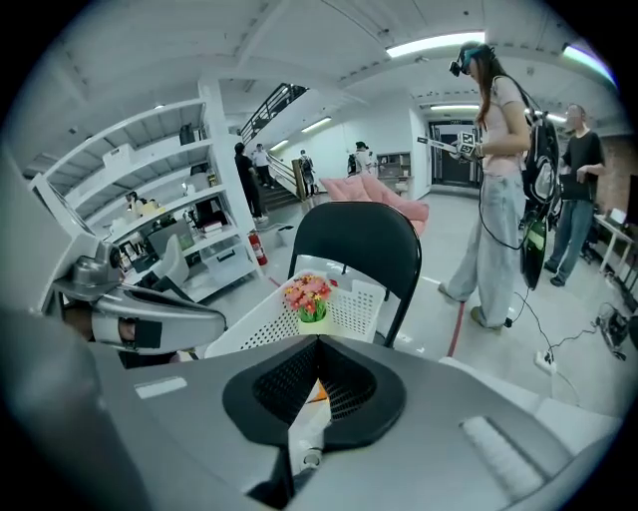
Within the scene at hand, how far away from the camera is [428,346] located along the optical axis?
2.240ft

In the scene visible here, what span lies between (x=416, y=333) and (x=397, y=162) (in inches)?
150.47

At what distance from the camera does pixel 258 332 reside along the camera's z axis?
0.349m

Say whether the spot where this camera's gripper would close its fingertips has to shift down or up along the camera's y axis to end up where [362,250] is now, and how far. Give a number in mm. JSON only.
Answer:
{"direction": "up", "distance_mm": 78}

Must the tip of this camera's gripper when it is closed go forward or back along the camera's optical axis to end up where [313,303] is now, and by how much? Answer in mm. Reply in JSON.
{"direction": "forward", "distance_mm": 233}

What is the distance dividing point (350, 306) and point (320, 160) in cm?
538.0

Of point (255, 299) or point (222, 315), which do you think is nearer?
point (222, 315)

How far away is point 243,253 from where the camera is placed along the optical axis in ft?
4.579

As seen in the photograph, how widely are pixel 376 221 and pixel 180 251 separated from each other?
116.3 centimetres

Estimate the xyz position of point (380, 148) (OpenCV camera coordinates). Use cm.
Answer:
(154.6, -280.3, 313.1)

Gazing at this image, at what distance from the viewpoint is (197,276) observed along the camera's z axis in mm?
1350

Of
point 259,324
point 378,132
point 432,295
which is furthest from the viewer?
point 378,132

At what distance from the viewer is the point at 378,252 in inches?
13.60

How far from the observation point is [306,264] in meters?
1.707

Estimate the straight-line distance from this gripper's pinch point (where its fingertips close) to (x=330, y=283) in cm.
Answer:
31.4

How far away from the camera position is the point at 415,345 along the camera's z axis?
0.713 m

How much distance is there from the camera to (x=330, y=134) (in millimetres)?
3835

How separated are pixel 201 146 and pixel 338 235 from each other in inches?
56.39

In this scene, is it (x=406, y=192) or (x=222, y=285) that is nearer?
(x=222, y=285)

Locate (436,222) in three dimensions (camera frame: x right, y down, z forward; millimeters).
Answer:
(1977, -633, 2127)

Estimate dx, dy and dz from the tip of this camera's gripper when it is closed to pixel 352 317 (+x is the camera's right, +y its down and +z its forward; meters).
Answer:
(0.107, 0.120, 0.319)

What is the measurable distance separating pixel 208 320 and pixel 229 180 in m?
1.839

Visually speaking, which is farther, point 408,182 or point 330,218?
point 408,182

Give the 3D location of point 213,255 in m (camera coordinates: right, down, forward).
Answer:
(-0.950, -0.042, 1.203)

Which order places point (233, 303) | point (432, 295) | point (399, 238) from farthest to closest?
point (233, 303), point (432, 295), point (399, 238)

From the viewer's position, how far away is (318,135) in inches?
160.71

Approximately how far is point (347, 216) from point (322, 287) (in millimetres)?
209
